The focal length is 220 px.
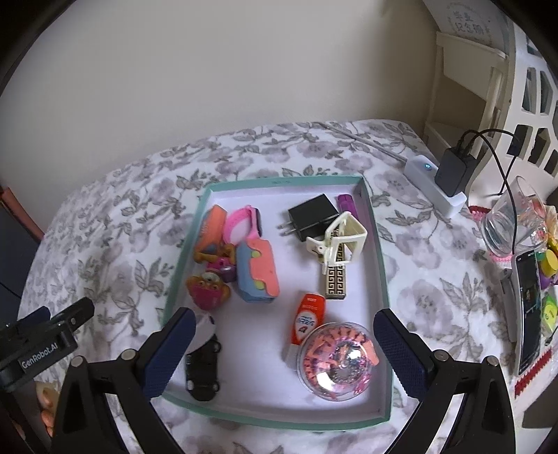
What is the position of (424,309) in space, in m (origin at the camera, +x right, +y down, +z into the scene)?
(0.157, 0.070, 0.193)

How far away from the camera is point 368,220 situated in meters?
0.252

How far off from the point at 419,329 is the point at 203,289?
0.757ft

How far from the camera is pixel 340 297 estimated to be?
0.681 feet

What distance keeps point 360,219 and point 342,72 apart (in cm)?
36.6

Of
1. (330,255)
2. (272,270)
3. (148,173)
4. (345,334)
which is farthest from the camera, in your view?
(148,173)

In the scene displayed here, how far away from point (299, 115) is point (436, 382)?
0.534 meters

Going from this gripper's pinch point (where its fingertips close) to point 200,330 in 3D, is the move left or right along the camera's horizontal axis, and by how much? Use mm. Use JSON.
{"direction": "left", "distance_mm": 79}

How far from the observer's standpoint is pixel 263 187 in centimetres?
30.4

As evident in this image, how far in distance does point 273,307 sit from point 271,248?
2.64 inches

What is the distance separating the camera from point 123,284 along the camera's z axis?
0.265 m

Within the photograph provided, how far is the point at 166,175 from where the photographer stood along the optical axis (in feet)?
1.280

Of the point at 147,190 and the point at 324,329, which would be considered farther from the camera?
the point at 147,190

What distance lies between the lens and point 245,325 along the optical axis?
213 millimetres

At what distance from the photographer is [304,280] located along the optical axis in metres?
0.232

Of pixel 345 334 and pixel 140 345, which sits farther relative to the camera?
pixel 140 345

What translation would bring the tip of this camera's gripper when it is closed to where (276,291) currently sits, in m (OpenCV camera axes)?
(-0.007, 0.009, 0.083)

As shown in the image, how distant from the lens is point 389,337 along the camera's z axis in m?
0.086

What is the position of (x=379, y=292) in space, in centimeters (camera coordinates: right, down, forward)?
(10.0, 4.7, 20.1)

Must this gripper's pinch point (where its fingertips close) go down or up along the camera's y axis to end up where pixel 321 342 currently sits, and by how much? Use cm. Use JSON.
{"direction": "down", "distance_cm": 4.1}

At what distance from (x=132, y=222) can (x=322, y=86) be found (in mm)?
497

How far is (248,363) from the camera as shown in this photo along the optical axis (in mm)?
191

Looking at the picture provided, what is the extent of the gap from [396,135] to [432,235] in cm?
27.2

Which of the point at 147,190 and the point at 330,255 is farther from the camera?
the point at 147,190

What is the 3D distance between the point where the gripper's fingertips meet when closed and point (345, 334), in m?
0.068

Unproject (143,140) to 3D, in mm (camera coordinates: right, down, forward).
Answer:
(-400, -301, 465)

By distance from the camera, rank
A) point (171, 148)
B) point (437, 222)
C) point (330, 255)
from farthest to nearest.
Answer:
point (171, 148), point (437, 222), point (330, 255)
